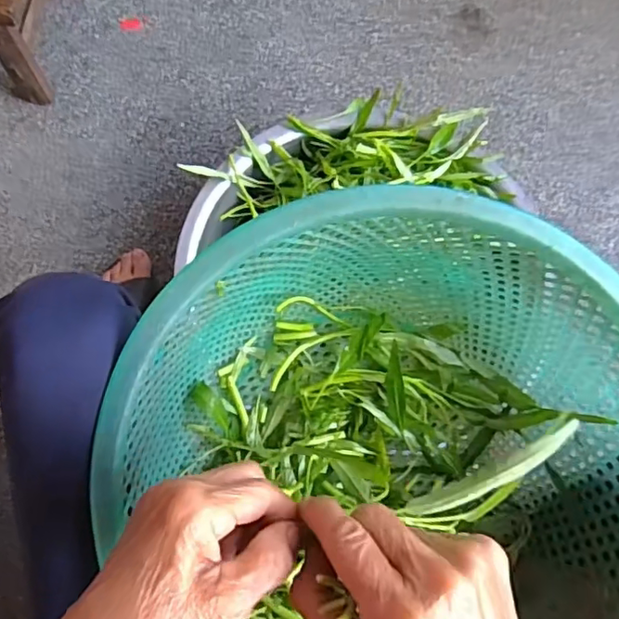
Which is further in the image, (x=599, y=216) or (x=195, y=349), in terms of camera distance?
(x=599, y=216)

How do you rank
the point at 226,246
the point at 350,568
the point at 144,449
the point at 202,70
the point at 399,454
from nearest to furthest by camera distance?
1. the point at 350,568
2. the point at 226,246
3. the point at 144,449
4. the point at 399,454
5. the point at 202,70

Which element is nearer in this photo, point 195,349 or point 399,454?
point 195,349

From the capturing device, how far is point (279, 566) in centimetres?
25.4

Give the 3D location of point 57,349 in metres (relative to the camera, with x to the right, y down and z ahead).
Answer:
(-0.141, 0.023, 0.296)

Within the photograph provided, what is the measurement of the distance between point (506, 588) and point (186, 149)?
71.2cm

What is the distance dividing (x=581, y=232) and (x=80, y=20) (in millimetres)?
815

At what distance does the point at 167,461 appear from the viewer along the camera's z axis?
0.40 metres

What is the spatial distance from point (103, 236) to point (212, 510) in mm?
620

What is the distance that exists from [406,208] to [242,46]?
65.8 cm

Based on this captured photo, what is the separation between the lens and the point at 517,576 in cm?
43.9

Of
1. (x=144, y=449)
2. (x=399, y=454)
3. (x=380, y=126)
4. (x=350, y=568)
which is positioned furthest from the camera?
(x=380, y=126)

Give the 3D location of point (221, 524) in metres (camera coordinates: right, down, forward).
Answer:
(-0.041, 0.097, 0.250)

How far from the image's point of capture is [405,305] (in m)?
0.46

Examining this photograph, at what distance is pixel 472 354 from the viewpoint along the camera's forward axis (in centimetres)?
46.7

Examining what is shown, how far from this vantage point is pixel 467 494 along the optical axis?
30.0 centimetres

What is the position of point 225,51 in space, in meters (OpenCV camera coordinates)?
(-0.136, -0.395, 0.867)

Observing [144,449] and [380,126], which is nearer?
[144,449]

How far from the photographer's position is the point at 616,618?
374 millimetres

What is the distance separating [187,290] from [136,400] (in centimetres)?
7.3

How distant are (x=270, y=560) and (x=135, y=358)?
130 millimetres

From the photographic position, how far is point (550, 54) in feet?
3.02

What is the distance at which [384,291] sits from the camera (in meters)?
0.46
